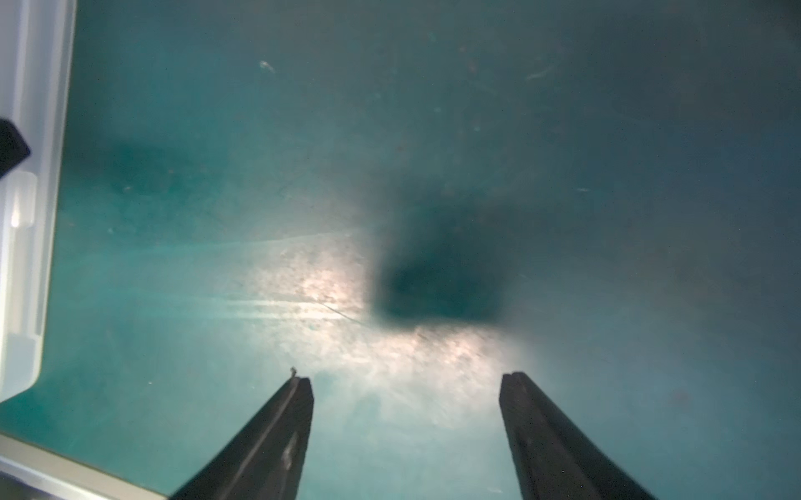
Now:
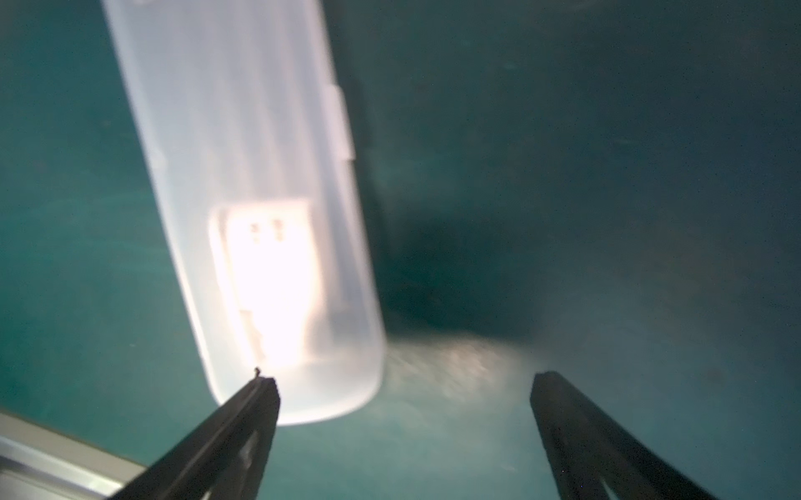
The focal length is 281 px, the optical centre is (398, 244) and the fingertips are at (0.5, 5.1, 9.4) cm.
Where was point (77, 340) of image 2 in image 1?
[101, 379]
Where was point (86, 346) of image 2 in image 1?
[109, 384]
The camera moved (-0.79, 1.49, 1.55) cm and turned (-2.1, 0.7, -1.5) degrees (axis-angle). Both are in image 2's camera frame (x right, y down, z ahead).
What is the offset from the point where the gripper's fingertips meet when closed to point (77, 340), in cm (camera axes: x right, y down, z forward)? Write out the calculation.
In image 1: (101, 379)
Lens distortion: small, but non-square pixels can throw off triangulation
Estimated depth: about 13.7 cm
Right of the camera: about -15.7 cm
Down from the camera: about 4.4 cm
From the fingertips = (right, down, depth) - fingertips = (-15.7, 4.4, 13.7) - (0.5, 5.1, 9.4) = (-16.2, -0.7, 4.3) cm
Would the fingertips close on that exact spot? no
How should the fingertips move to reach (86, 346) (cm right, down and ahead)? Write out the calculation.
In image 1: (109, 384)
Lens distortion: small, but non-square pixels can throw off triangulation
Estimated depth: about 13.7 cm
Right of the camera: about -15.3 cm
Down from the camera: about 4.7 cm
From the fingertips = (right, down, depth) - fingertips = (-15.3, 4.7, 13.7) - (0.5, 5.1, 9.4) = (-15.8, -0.4, 4.3) cm
Would the fingertips close on that exact spot? no
